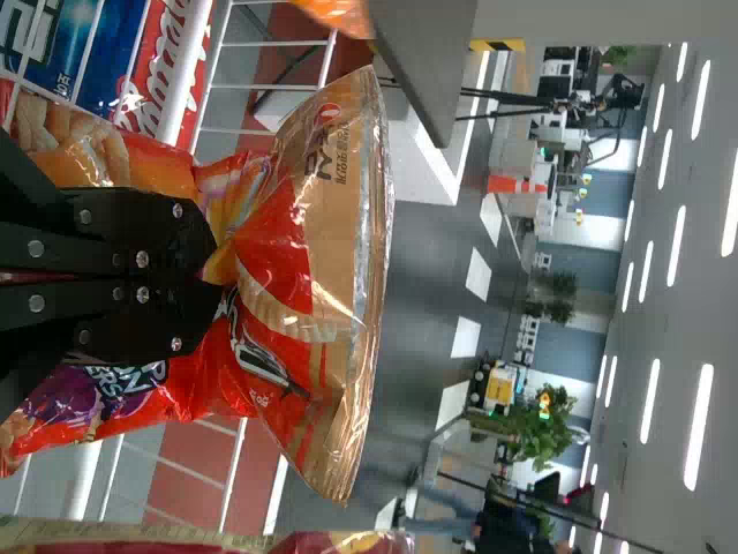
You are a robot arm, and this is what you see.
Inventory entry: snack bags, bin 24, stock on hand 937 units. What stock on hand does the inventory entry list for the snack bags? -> 937 units
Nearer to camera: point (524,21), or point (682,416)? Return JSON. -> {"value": "point (524,21)"}
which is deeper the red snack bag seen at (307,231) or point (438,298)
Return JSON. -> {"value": "point (438,298)"}
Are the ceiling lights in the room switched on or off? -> The ceiling lights are switched on.
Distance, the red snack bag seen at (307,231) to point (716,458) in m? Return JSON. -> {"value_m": 5.18}
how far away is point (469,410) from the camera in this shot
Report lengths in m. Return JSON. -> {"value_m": 7.23}
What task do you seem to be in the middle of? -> I seem to be picking up or placing a snack bag at a wire basket or rack.
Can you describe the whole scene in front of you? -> A black gripper is holding a shiny red and orange snack bag above a white wire basket or rack, with other colorful packages nearby. Behind it is a large indoor space with a grey floor, plants, equipment and rows of bright ceiling lights. The view is turned on its side.
